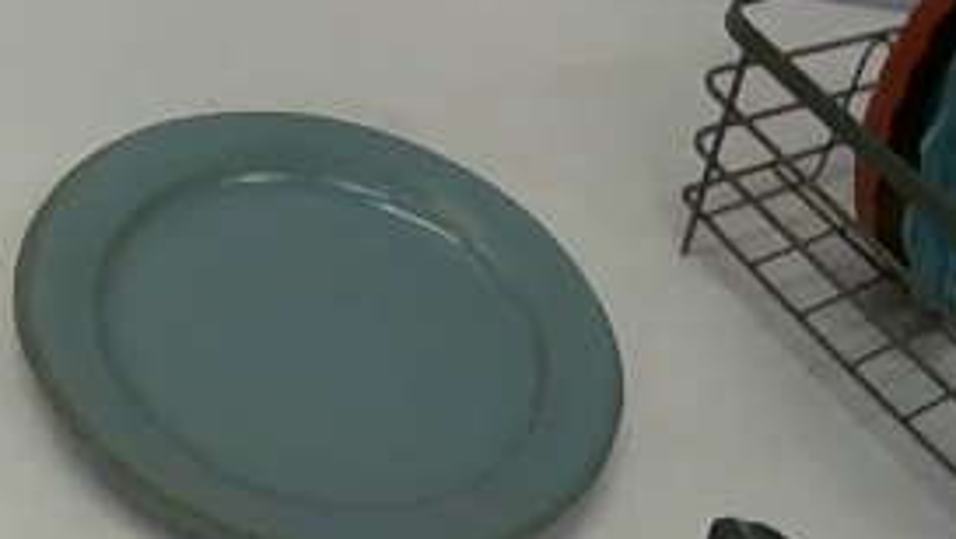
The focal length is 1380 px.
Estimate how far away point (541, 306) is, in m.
0.530
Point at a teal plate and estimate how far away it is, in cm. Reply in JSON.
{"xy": [299, 327], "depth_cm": 49.6}
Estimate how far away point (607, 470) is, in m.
0.503
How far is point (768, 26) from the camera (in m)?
0.758
